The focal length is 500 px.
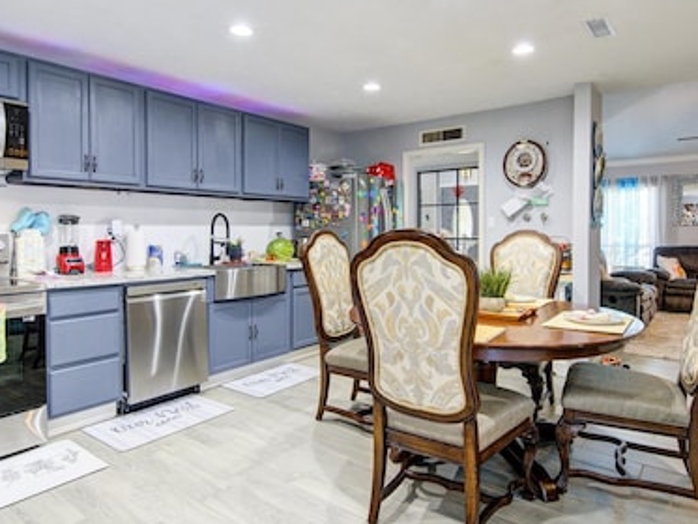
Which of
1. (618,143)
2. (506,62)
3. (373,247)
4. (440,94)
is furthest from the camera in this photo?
(618,143)

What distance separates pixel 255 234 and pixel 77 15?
2658mm

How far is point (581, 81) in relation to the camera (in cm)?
397

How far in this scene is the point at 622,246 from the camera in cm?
906

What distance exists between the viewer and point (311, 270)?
10.1ft

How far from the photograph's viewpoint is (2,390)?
8.45 feet

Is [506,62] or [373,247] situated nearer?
[373,247]

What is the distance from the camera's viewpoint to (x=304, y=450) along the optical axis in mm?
2734

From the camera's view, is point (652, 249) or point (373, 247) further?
point (652, 249)

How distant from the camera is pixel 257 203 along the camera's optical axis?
500cm

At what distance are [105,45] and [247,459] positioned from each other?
2.63 meters

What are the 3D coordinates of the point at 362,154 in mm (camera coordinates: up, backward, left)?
(1293, -5856, -150)

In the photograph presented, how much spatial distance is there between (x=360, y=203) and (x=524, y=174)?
1616mm

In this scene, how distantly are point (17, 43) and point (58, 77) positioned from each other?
0.29 m

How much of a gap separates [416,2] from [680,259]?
7361 mm

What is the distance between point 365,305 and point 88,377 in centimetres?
203

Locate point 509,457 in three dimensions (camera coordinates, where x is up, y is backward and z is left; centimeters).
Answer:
(-97, -254, -80)

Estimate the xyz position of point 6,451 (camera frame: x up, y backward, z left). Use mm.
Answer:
(-988, -2601, 1794)

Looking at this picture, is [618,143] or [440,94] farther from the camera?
[618,143]

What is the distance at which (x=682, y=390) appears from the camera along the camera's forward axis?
218cm

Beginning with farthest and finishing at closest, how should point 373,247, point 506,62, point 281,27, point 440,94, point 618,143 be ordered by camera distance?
point 618,143, point 440,94, point 506,62, point 281,27, point 373,247

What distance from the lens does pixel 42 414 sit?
9.06 ft

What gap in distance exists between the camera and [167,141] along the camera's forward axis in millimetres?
3736
